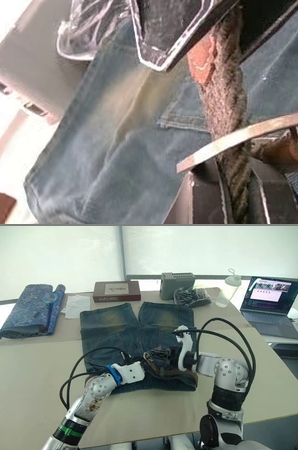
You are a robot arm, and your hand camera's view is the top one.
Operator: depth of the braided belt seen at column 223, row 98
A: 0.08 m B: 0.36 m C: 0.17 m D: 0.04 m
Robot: A
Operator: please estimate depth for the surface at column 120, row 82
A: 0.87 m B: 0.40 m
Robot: B
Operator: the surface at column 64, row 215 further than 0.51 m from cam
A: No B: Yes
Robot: A
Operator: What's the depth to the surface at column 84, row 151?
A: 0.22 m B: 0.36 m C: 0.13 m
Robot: B
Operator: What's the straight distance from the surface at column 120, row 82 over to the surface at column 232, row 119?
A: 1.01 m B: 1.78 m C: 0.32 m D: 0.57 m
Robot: C
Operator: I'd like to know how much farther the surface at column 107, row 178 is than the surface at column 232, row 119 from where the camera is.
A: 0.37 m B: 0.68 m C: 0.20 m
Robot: C
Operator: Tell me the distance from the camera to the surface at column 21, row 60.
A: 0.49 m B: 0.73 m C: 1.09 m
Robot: A
